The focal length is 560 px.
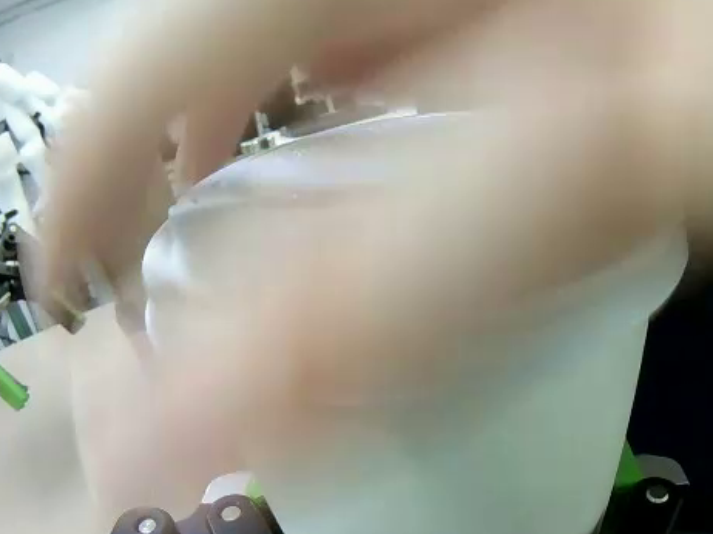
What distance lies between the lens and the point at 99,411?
494mm

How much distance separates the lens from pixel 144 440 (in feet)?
1.422

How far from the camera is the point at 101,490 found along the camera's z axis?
385 mm

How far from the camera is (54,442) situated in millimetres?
461

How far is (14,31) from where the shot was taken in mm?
4950

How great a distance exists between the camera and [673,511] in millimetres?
87

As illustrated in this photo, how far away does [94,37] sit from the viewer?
17.459 ft

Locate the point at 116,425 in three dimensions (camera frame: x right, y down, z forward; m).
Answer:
(-0.219, 0.141, 0.465)

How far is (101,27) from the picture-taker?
531.3 centimetres

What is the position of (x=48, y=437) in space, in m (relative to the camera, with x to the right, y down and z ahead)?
(-0.300, 0.161, 0.471)

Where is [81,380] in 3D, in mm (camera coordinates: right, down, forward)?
(-307, 123, 566)

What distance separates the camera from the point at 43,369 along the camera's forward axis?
61.9 centimetres
